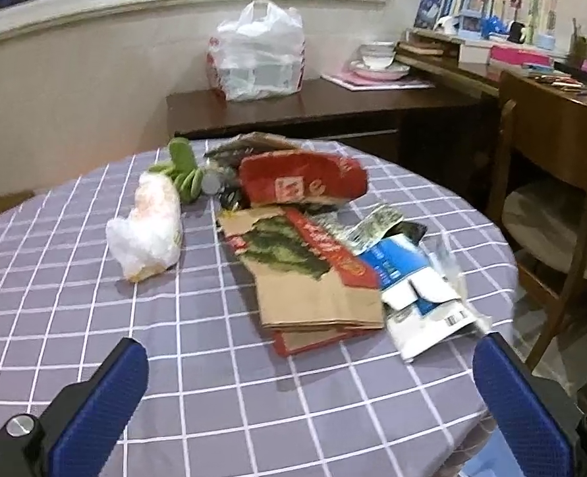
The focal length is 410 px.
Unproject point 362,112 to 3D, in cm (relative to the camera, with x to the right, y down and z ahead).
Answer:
(17.4, -32.2, 100.0)

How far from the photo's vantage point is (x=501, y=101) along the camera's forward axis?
877 mm

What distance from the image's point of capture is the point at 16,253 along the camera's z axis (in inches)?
14.72

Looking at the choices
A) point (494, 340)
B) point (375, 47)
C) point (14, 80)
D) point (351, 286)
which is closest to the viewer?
point (494, 340)

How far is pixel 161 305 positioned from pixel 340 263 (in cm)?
15.0

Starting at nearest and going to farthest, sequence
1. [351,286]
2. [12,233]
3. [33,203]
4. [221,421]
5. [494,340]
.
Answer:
[494,340]
[221,421]
[351,286]
[12,233]
[33,203]

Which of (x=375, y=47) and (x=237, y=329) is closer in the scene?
(x=237, y=329)

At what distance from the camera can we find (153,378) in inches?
10.11

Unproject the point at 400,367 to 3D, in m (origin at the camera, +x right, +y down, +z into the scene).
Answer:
(0.073, 0.090, 0.264)

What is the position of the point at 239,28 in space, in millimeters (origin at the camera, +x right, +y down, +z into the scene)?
(-149, -556, 975)

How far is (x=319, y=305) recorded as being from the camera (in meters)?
0.263

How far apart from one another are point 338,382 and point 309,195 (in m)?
0.200

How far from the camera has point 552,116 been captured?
707 mm

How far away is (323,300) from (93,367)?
0.174 metres

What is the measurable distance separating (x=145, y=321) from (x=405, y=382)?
0.200 metres

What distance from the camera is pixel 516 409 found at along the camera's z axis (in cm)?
8.3

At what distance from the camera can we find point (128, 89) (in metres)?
1.140

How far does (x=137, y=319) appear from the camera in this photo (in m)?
0.306

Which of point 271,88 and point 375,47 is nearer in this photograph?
point 271,88

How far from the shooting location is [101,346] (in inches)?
10.97

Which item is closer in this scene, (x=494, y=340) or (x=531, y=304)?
(x=494, y=340)

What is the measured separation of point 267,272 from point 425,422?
5.61 inches

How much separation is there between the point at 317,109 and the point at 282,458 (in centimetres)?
92.6
